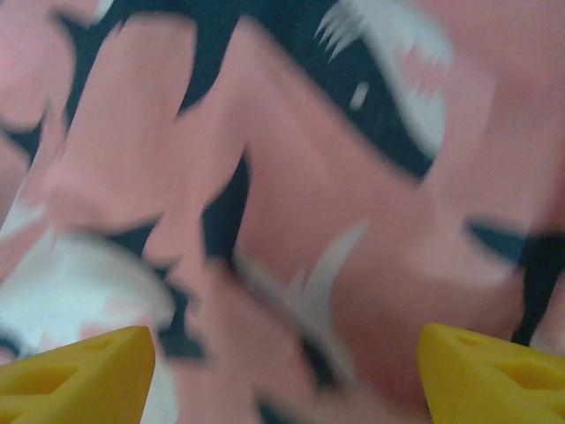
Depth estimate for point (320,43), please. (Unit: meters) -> Maybe 0.136 meters.
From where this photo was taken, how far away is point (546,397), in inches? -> Depth: 2.3 inches.
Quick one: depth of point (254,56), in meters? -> It's 0.144 meters away.
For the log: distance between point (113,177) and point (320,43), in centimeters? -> Just about 11.6 centimeters.
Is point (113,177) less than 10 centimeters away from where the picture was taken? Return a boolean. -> False
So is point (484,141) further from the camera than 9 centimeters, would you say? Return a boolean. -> True
